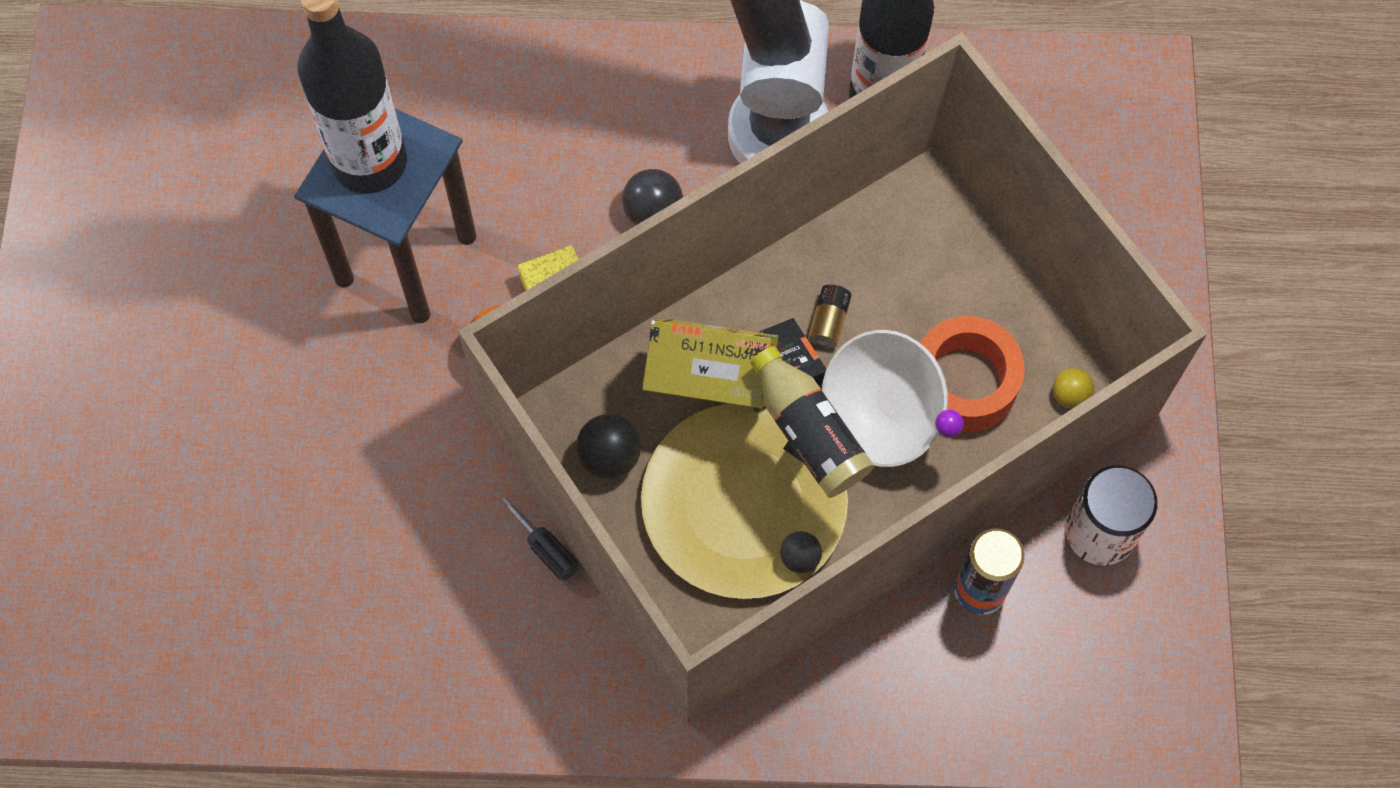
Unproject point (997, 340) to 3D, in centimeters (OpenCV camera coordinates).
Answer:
(31.2, -5.6, 216.4)

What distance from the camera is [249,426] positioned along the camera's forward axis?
217.9 centimetres

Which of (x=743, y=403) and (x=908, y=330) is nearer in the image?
(x=743, y=403)

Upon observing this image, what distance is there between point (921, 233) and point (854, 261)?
0.268 ft

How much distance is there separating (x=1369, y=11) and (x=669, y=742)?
1.907 m

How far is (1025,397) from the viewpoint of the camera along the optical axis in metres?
2.192

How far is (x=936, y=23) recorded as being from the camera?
327.7 centimetres

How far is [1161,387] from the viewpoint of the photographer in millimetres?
2074

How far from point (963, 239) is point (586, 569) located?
55.4 centimetres

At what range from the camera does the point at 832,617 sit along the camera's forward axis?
2.057 meters

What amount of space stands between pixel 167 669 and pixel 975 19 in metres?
1.774

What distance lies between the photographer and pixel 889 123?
7.101ft

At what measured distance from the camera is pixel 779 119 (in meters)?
2.204

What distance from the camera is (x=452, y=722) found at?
2067mm

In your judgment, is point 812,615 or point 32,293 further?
point 32,293

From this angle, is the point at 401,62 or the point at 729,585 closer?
the point at 729,585

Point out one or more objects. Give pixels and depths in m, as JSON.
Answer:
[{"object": "ball", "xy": [608, 446], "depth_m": 2.101}, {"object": "bottle", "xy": [350, 101], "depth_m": 1.871}]

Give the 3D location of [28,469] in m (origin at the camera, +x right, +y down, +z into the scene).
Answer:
(-0.704, 0.079, 2.161)
